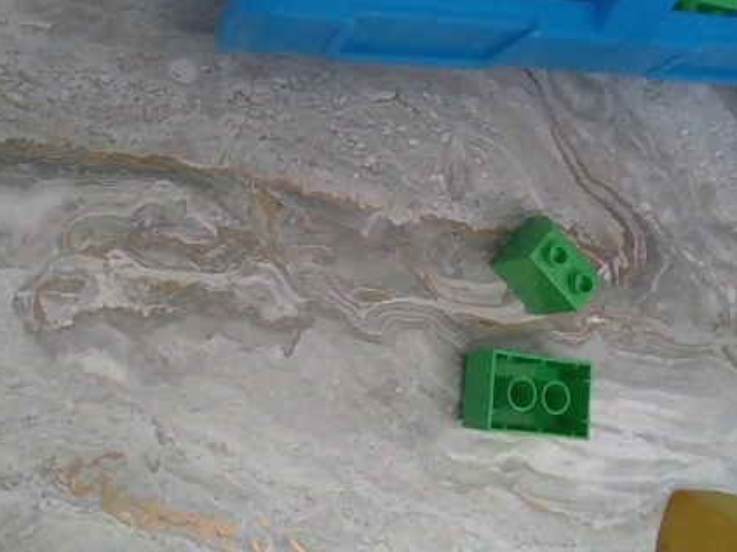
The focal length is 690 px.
(1) what depth is the spot at (727, 516) at
Give it in cm.
Solution: ~8.3 cm
(2) I want to know how far the spot at (14, 222) is from the camera. Give it in cm.
Solution: ~22.8 cm
(3) Give me the depth of the spot at (490, 171). Give it in cm.
Solution: ~30.8 cm
(4) Please estimate how far the spot at (40, 209) lies from the spot at (46, 70). Give it in cm.
Solution: ~5.2 cm
(5) What's nearer the camera in this picture, the spot at (63, 486) or the spot at (551, 467)?
Solution: the spot at (63, 486)
